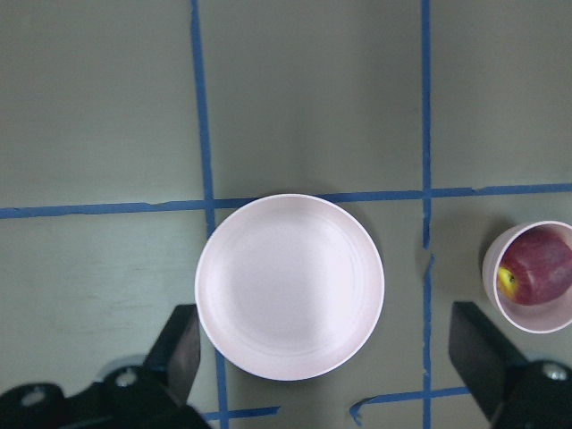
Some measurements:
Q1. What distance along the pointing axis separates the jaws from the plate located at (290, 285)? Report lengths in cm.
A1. Looks like 27.9 cm.

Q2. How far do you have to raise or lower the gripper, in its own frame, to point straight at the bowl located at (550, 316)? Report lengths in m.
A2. For the arm to point straight at the bowl located at (550, 316), its up/down shift in gripper coordinates is 0.138 m down.

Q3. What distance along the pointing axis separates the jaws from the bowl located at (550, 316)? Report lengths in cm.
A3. Looks like 28.9 cm.

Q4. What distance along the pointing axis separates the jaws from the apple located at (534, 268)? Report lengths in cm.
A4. Looks like 27.3 cm.

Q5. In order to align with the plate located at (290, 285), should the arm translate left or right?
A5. Confirmed: left.

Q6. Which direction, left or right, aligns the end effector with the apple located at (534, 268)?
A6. Right, I think.

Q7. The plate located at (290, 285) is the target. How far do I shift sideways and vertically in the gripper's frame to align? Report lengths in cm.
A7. Move 2.0 cm left and 9.9 cm down.

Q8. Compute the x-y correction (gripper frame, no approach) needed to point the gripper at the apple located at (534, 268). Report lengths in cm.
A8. It's 23.5 cm right and 7.6 cm down in the gripper's frame.

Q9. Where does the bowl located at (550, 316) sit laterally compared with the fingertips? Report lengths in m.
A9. 0.269 m right, roughly.

